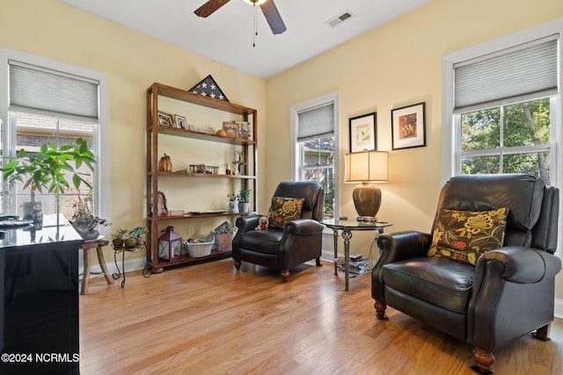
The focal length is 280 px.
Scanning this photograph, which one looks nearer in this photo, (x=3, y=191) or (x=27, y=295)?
(x=27, y=295)

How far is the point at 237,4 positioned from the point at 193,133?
151cm

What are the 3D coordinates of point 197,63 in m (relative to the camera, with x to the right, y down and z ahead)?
(-1.16, -1.71, 3.83)

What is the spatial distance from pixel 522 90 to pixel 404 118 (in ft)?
3.14

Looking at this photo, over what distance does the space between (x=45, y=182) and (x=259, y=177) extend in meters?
3.00

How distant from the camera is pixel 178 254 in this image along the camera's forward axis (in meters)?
3.45

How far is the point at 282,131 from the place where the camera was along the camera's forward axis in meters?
4.36

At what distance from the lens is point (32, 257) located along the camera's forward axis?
1.00m

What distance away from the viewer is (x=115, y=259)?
120 inches

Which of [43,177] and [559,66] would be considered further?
[559,66]

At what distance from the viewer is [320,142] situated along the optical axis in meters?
3.96

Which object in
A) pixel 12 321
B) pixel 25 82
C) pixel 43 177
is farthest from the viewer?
pixel 25 82

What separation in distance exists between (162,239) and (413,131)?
10.1 feet

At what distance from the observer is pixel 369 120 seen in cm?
327

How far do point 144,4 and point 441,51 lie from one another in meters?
2.99

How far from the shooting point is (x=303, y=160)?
4.18 metres

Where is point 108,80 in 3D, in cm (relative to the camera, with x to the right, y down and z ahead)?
(-193, -120, 309)

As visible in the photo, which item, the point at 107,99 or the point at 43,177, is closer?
the point at 43,177

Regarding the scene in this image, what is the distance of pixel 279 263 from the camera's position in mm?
2824

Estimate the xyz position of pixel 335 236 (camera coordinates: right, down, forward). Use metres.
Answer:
(0.60, 0.55, 3.09)

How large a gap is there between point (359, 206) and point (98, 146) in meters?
2.91

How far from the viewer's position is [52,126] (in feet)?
9.30

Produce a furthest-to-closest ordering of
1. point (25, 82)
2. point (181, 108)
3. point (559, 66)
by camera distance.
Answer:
point (181, 108), point (25, 82), point (559, 66)
